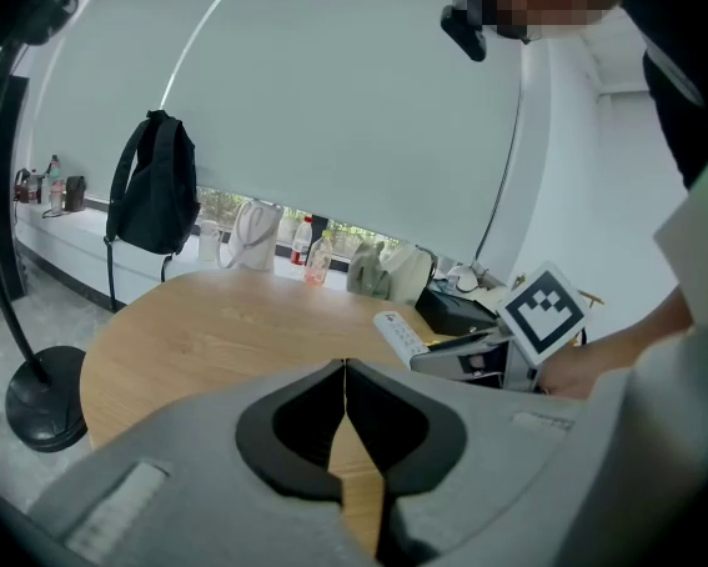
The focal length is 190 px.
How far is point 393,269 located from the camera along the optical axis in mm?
730

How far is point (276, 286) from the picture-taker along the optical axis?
18.10 inches

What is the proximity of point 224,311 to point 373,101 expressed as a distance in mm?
896

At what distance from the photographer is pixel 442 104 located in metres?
0.606

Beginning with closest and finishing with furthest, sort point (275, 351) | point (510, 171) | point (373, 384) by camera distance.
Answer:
point (373, 384), point (275, 351), point (510, 171)

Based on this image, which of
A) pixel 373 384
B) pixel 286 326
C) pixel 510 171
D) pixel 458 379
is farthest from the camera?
pixel 510 171

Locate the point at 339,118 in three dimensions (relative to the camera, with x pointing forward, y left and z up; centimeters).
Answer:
(57.5, 5.5, 64.7)

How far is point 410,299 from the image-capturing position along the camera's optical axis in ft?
2.227

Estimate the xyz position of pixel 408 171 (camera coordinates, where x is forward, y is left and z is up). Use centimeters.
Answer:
(72.2, -24.5, 48.6)

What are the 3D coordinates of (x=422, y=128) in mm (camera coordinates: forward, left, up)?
(647, -312, 682)

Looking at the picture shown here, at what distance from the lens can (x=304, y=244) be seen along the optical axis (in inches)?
28.51

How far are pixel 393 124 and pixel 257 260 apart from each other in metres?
0.767

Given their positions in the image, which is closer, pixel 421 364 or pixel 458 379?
pixel 458 379

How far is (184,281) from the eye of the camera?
1.063ft

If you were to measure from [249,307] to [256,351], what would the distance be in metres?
0.119

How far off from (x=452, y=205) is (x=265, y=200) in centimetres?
86.7

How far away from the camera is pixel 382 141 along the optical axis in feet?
2.126

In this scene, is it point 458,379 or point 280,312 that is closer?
point 458,379

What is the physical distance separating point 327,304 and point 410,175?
2.189 ft

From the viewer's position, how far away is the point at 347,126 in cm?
59.7

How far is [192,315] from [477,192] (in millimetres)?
1219

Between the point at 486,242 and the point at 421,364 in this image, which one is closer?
the point at 421,364

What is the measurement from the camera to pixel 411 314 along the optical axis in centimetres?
57.2
